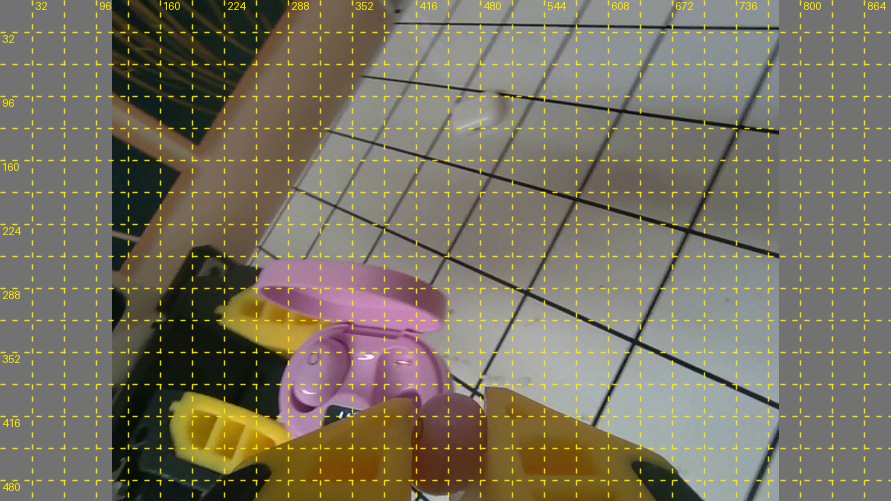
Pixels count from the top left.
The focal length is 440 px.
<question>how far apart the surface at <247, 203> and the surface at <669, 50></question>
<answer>58.9cm</answer>
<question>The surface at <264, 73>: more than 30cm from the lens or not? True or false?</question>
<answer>true</answer>
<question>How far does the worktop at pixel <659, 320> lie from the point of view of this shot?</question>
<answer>33.5cm</answer>
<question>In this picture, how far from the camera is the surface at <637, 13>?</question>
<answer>45.8cm</answer>
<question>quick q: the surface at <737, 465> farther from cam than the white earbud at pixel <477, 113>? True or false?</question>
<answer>false</answer>
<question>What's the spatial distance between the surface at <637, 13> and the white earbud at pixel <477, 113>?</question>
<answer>19.2cm</answer>
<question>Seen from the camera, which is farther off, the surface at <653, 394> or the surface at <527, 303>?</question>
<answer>the surface at <527, 303></answer>
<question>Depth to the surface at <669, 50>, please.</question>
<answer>42.4cm</answer>
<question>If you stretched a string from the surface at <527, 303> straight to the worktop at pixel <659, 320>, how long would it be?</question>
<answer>10.9cm</answer>
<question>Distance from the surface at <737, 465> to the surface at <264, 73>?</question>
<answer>70.1cm</answer>
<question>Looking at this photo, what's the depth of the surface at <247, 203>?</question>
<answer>66.7cm</answer>
